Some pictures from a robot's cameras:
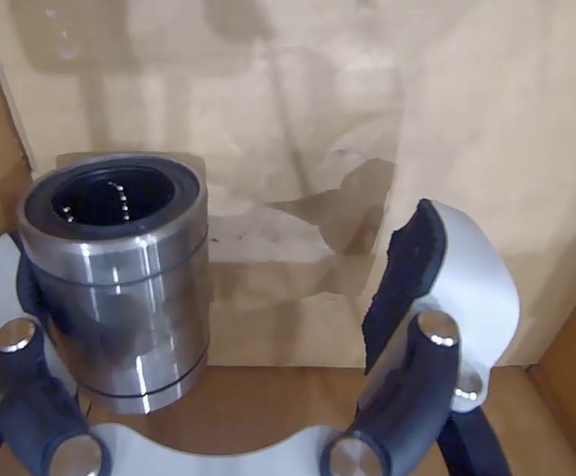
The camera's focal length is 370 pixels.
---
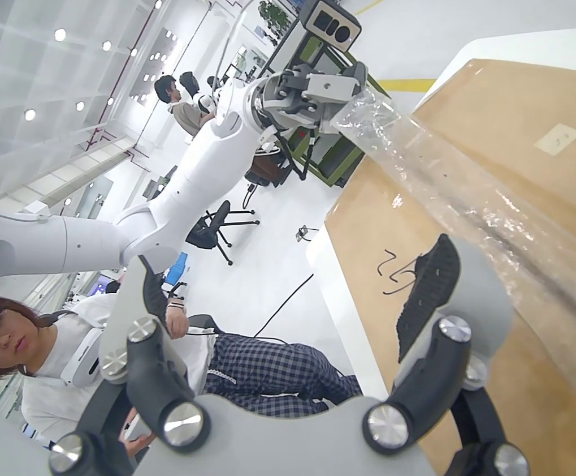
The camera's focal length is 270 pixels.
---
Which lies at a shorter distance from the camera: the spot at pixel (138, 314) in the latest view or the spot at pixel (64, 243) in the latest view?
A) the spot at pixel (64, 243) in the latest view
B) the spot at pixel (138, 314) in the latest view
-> B
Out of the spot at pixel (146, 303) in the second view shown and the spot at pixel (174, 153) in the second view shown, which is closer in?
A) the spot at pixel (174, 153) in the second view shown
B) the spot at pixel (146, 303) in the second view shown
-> B
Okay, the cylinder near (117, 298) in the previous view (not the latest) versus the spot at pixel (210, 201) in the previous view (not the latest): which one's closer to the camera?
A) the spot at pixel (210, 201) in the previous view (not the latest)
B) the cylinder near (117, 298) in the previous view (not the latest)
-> B
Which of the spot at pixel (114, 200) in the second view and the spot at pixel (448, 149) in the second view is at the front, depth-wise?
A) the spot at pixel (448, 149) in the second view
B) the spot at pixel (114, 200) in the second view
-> A
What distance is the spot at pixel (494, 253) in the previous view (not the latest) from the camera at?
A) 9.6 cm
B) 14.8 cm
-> A
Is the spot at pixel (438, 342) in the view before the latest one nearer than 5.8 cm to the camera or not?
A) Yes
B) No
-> B
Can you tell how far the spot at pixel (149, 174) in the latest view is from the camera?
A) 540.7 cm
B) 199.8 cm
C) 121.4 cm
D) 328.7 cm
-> A
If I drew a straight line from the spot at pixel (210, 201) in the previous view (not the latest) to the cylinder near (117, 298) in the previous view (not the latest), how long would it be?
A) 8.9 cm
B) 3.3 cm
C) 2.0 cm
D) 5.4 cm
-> D
